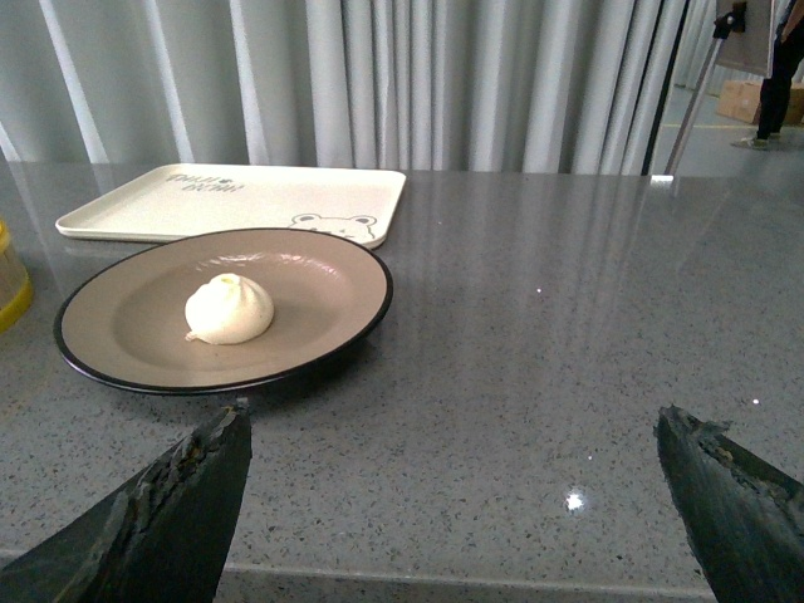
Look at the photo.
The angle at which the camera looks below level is 29°.
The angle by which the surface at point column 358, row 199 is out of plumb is 89°.
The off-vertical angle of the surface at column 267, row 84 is 1°.
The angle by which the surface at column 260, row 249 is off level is 30°.
